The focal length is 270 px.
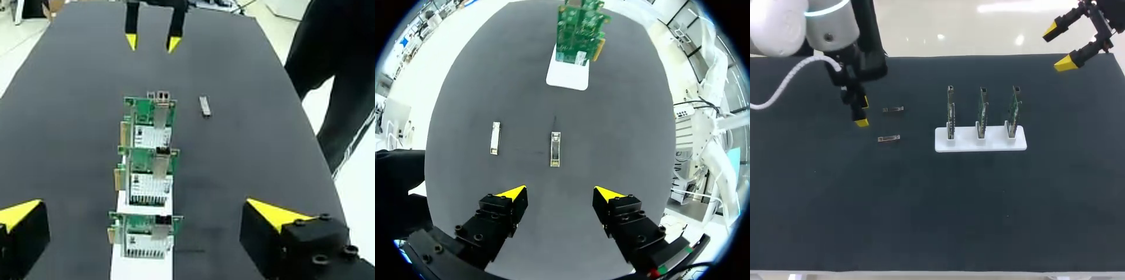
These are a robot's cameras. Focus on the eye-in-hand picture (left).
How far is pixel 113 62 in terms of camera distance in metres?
0.599

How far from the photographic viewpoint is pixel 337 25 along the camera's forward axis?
78.5 centimetres

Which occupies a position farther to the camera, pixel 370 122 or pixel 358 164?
pixel 358 164

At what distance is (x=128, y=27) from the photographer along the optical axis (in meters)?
0.440

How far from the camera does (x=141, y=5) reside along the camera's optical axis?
0.816 m

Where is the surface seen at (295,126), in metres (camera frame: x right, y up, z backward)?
(0.232, 0.026, -0.551)

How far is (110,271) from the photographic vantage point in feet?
1.043

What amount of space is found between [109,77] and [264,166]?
37.1cm

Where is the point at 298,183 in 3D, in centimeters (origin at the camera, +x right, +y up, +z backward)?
(20.2, -8.2, -45.7)

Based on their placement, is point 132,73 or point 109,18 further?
point 109,18

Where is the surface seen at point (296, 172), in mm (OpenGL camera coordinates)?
(202, -62, -473)

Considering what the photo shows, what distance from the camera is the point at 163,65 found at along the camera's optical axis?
618mm

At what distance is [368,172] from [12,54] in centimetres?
278.3

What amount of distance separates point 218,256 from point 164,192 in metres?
0.127

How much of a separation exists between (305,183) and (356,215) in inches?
49.17

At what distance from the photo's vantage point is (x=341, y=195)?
1418 millimetres

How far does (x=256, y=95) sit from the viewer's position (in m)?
0.596

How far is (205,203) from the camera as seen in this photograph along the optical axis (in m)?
0.409

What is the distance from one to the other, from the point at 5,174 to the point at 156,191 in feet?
0.853

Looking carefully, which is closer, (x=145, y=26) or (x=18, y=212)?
(x=18, y=212)

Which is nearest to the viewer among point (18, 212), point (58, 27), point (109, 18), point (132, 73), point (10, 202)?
point (18, 212)

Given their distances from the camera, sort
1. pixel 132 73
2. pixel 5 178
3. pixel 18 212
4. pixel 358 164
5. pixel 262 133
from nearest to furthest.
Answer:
pixel 18 212
pixel 5 178
pixel 262 133
pixel 132 73
pixel 358 164

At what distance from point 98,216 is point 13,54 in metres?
1.994
